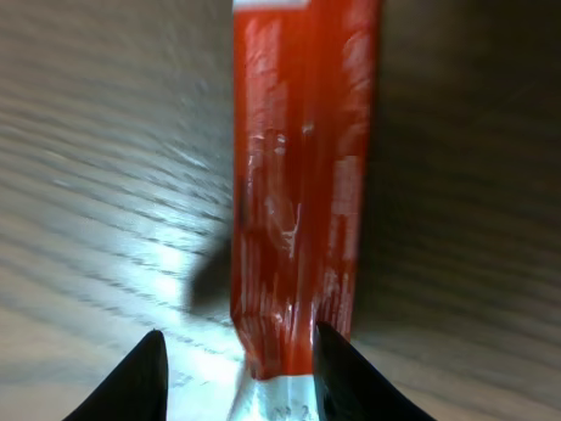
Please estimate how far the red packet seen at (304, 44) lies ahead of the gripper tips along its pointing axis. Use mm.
17 millimetres
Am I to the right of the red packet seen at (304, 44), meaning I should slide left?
No
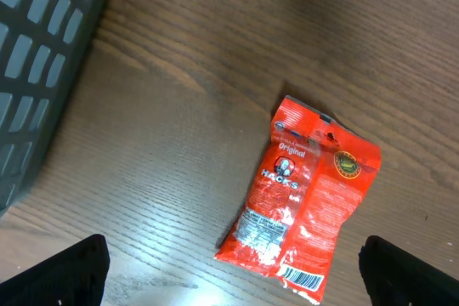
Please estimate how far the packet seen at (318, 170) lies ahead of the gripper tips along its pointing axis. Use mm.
141 millimetres
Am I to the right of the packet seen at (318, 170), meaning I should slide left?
No
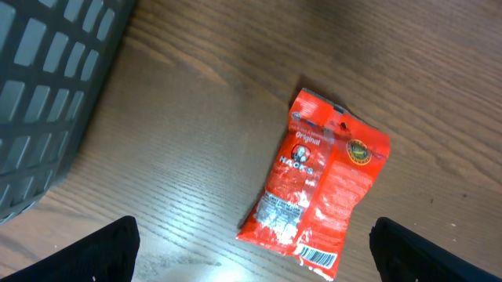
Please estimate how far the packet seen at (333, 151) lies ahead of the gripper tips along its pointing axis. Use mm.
144 millimetres
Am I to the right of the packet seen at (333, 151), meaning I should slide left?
No
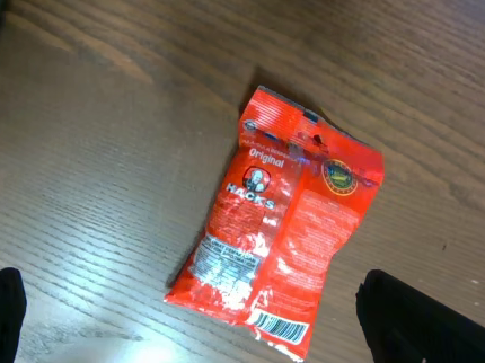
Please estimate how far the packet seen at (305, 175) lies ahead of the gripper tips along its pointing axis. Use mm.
145 millimetres
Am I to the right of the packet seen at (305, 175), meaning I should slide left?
No
